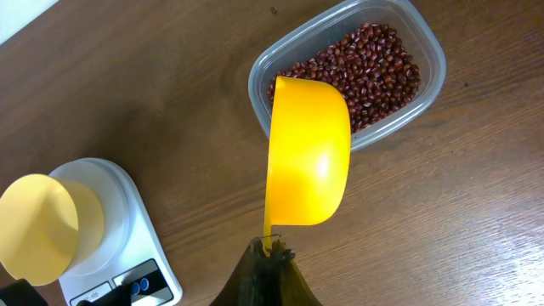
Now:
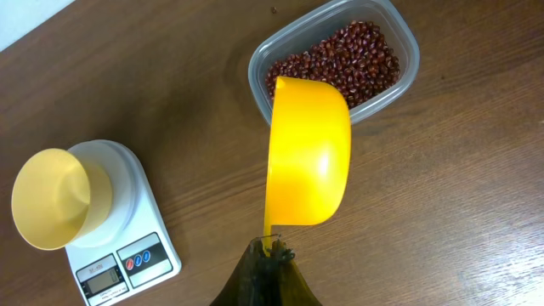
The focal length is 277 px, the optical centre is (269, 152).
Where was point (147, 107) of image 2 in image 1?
[139, 120]
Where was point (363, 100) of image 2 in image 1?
[379, 116]
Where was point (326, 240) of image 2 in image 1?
[339, 265]
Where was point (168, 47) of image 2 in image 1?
[159, 53]
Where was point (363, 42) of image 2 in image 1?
[377, 47]
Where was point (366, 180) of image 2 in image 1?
[382, 200]
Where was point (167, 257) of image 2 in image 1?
[166, 285]
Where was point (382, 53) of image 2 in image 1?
[399, 61]
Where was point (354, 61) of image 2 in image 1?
[367, 70]
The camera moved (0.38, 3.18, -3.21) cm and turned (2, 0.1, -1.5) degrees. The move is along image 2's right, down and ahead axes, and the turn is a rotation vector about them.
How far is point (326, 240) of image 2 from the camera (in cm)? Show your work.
Same point in image 1: (339, 265)
Lens distortion: small
With the camera's turn undone = (339, 265) rotated by (-2, -0.1, 1.5) degrees = (336, 278)
Parallax in y = 278 − 240 = 38 px
Pixels from centre = 278 − 152 = 126 px
Depth = (focal length × move down − pixels from centre × move ahead) / parallax = (277 × 3.18 − 126 × (-3.21)) / 38 = (880.86 − (-404.46)) / 38 = 1285.32 / 38 = 33.8 cm
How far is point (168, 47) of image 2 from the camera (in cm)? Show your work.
Same point in image 1: (159, 53)
Lens distortion: small
With the camera's turn undone = (159, 53) rotated by (-2, -0.1, 1.5) degrees = (162, 61)
Parallax in y = 61 − 47 = 14 px
Pixels from centre = 61 − 152 = -91 px
Depth = (focal length × move down − pixels from centre × move ahead) / parallax = (277 × 3.18 − (-91) × (-3.21)) / 14 = (880.86 − 292.11) / 14 = 588.75 / 14 = 42.1 cm
